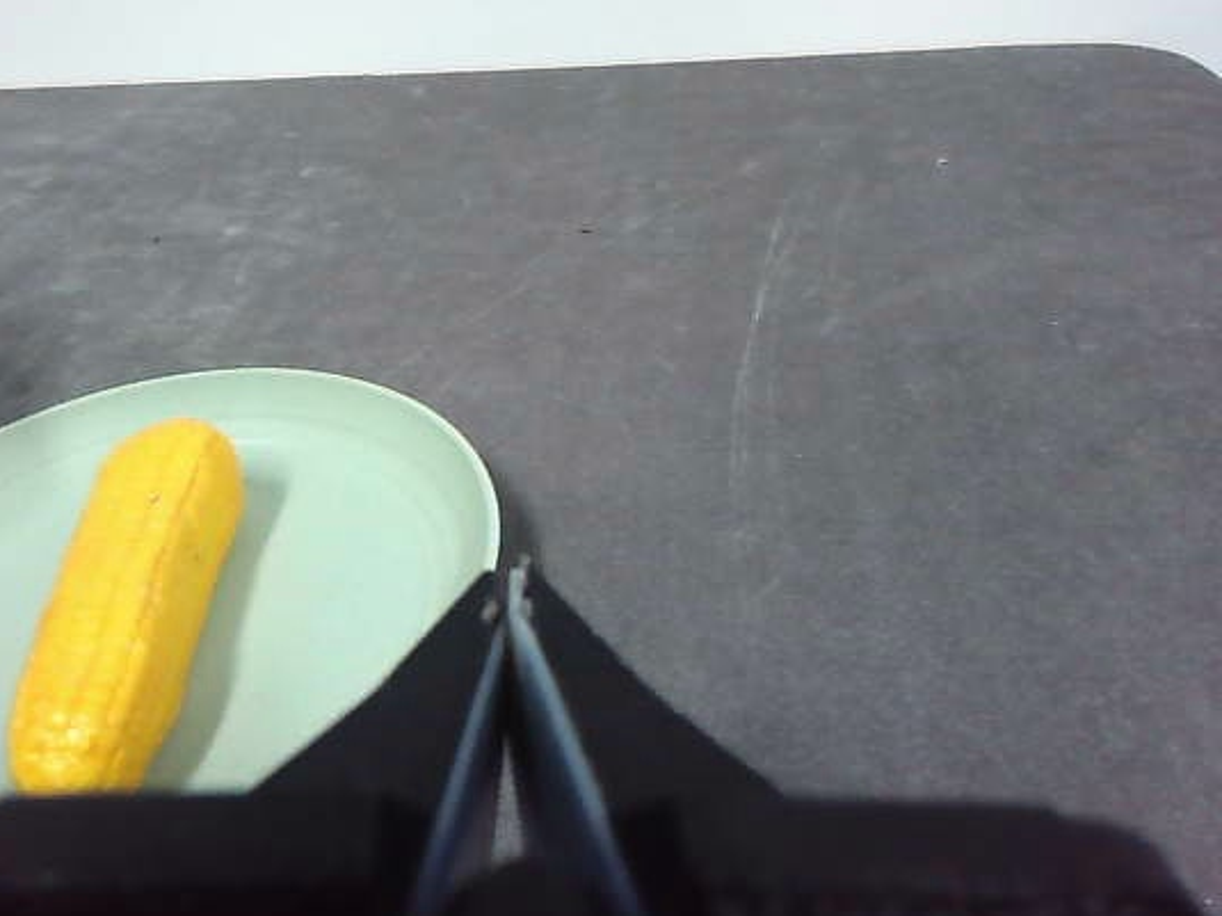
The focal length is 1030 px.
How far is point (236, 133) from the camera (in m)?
0.678
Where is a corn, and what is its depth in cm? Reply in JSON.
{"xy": [135, 595], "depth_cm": 26.0}
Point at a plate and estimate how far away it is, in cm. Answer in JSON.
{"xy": [357, 515], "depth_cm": 33.2}
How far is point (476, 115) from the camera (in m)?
0.675
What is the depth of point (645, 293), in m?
0.453
